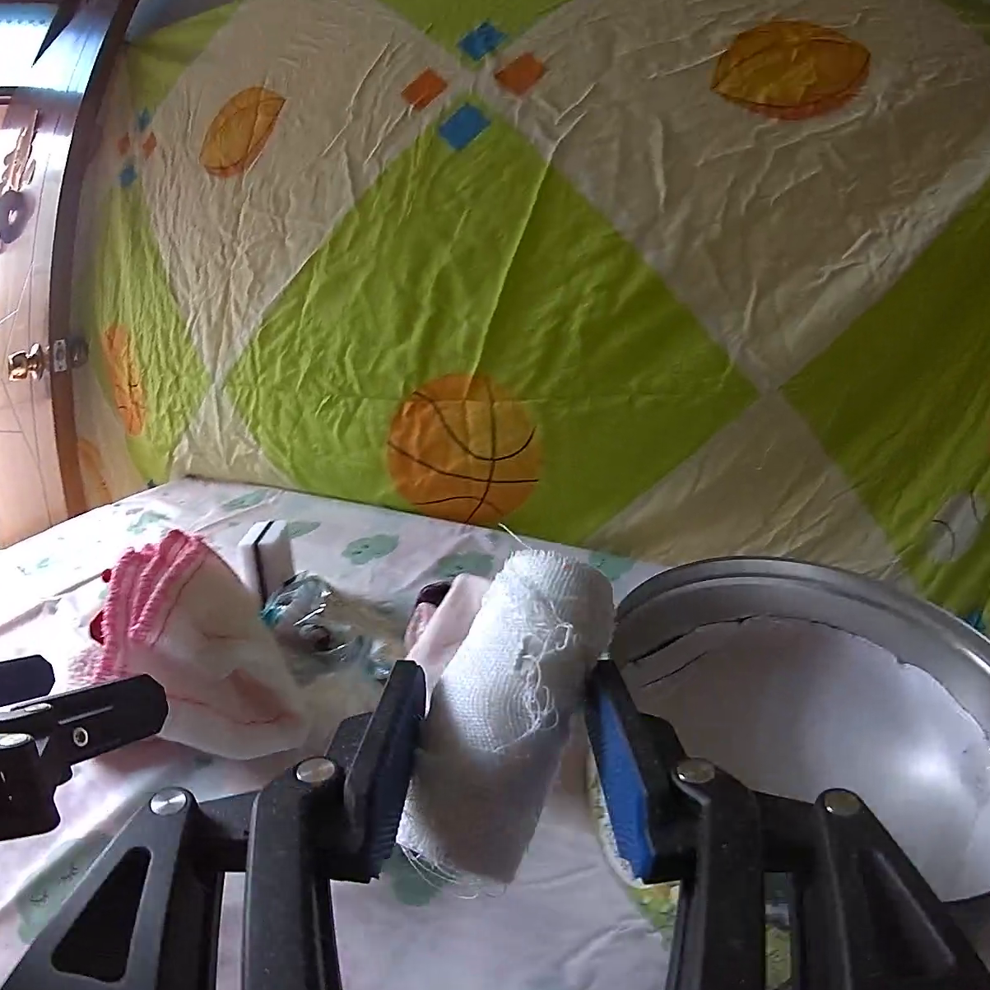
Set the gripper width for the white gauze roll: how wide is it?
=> About 32 millimetres.
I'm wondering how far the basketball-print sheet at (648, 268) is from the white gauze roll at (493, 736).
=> About 349 millimetres.
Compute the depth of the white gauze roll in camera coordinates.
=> About 103 millimetres.
